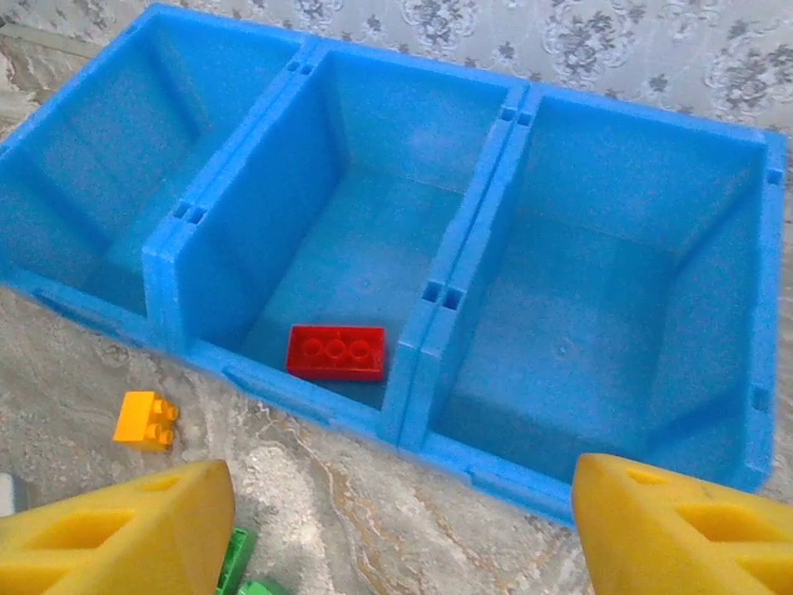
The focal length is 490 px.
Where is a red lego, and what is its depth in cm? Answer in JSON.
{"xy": [324, 352], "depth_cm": 32.6}
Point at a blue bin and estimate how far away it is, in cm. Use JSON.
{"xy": [560, 253], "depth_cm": 37.5}
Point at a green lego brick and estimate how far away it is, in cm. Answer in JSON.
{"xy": [243, 539], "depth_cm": 27.3}
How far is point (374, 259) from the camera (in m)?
0.382
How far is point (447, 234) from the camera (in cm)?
25.7
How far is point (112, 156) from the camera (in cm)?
38.1
